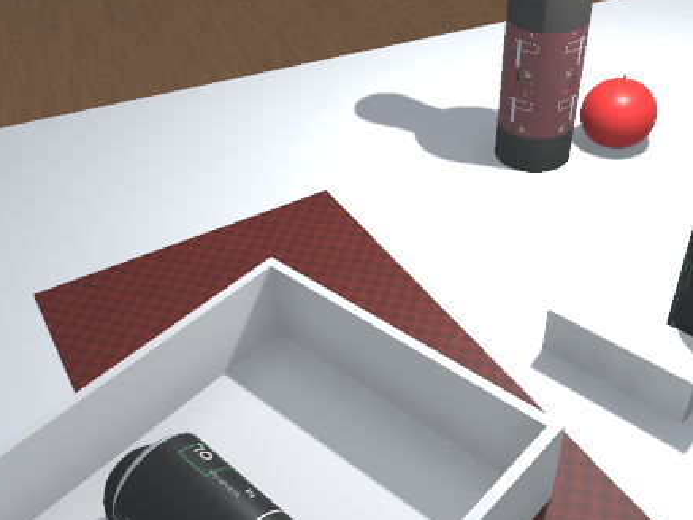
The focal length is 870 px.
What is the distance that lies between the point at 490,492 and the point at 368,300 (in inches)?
10.62

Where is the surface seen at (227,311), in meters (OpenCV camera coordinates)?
(-0.091, 0.039, 0.657)

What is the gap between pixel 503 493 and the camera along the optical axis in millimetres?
510

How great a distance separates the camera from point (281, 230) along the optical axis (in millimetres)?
833

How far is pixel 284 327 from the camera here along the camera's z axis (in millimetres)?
711

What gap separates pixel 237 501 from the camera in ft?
1.518

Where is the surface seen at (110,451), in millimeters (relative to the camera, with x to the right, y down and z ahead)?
(-170, 138, 619)

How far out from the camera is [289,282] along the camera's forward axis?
0.670m

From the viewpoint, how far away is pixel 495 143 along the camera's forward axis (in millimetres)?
918

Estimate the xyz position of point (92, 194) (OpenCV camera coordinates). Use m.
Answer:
(-0.264, -0.068, 0.893)

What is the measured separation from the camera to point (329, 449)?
627 millimetres

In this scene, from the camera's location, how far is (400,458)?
0.619 meters

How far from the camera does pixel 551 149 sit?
0.877 m
